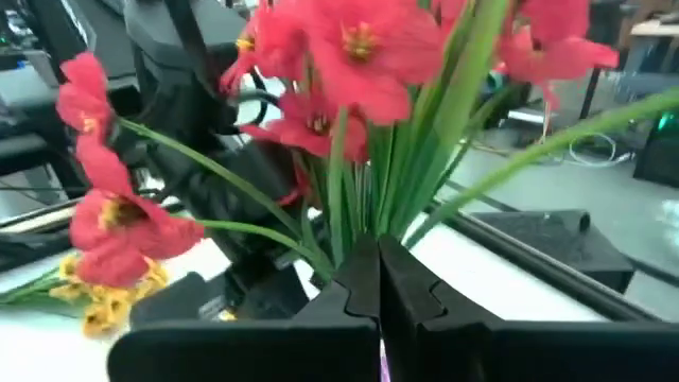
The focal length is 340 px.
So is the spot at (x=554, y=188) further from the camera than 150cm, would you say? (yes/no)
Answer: Yes.
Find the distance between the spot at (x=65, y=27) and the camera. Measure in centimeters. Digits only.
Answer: 38.4
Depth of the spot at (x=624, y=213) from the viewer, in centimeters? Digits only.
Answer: 184.1
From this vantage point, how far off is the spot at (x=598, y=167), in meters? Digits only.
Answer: 2.302
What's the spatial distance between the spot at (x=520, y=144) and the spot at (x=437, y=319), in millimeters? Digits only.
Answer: 3040
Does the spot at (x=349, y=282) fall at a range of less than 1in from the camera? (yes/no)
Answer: No.
